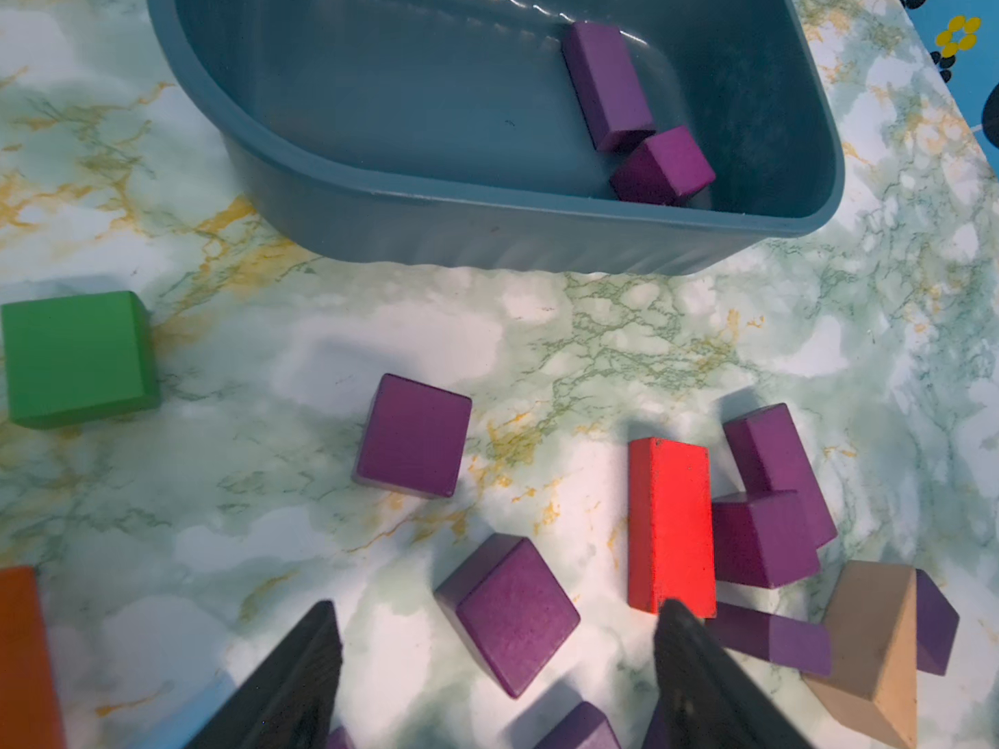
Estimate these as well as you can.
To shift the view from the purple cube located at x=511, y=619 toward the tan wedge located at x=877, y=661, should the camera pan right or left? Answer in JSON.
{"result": "right"}
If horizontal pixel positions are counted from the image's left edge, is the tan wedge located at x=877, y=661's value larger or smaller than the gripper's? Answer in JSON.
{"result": "larger"}
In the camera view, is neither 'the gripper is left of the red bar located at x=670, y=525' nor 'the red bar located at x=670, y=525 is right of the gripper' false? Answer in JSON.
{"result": "yes"}
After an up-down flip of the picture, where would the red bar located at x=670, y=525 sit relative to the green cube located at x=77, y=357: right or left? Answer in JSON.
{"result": "right"}
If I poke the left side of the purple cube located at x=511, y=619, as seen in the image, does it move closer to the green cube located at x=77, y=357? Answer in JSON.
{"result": "no"}
